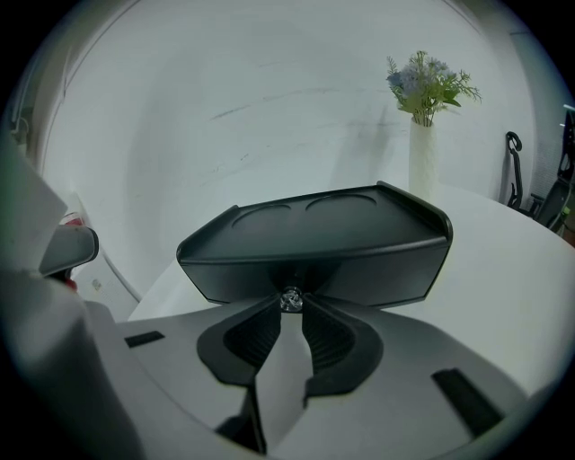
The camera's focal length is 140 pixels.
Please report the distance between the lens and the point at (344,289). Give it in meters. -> Approximately 0.106 meters.
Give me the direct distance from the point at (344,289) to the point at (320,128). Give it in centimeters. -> Best guess: 35.7 centimeters.
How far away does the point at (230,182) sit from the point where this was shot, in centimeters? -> Estimated at 33.7 centimeters.
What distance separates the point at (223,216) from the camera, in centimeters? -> Looks like 17.1 centimeters.
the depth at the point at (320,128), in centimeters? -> Looks like 29.0 centimeters.
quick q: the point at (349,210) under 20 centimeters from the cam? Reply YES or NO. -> YES
